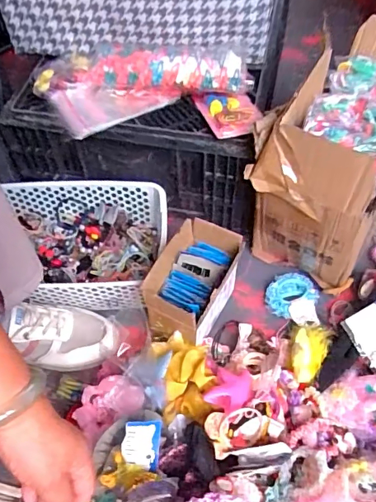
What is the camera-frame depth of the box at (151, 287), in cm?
63.7
